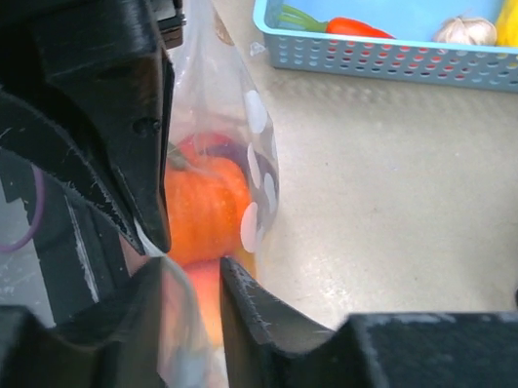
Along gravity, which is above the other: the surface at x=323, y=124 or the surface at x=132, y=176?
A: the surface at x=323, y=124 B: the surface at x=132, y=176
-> B
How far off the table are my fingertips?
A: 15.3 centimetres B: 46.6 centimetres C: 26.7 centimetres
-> C
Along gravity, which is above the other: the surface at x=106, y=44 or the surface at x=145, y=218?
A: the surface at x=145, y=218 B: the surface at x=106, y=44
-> B
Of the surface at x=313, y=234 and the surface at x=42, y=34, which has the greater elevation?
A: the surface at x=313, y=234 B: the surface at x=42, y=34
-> B
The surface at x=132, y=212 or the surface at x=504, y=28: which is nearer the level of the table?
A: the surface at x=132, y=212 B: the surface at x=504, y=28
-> B
